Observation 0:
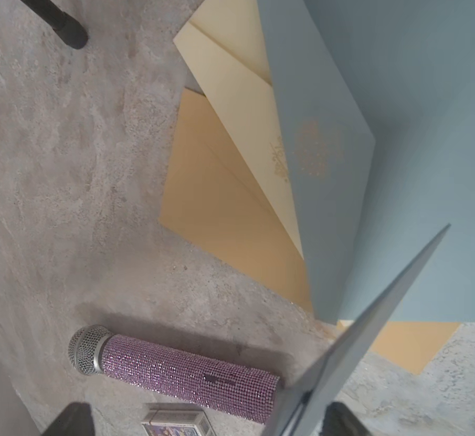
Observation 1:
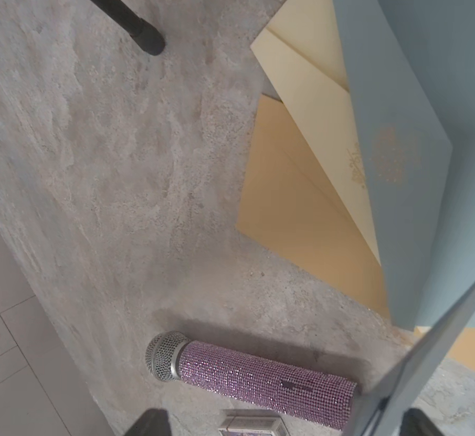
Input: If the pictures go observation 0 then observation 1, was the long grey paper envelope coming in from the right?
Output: No
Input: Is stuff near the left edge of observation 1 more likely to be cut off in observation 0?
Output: Yes
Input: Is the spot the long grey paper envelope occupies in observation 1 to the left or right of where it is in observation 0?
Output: Right
